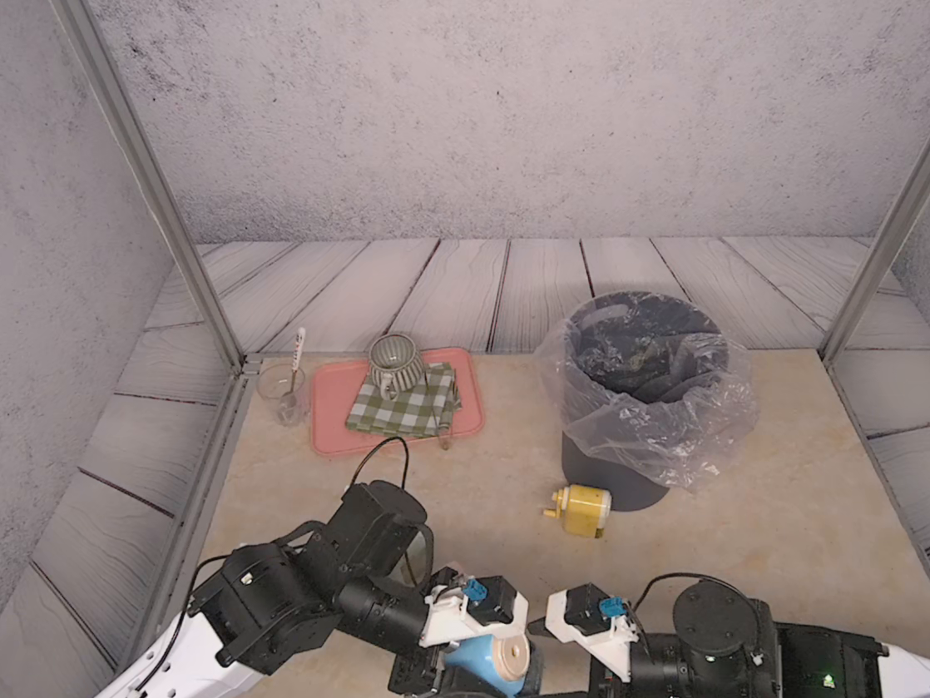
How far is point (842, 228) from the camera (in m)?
1.065
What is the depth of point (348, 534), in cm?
49.0
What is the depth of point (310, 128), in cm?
93.9
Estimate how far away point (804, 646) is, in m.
0.506
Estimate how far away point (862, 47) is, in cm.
85.2
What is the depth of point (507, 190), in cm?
101.7
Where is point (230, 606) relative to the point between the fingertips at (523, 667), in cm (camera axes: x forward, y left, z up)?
-15.0, 21.4, 10.7
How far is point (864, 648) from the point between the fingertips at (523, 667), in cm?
28.9
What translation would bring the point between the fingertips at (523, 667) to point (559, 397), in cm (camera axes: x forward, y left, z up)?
34.6, -6.8, 25.9
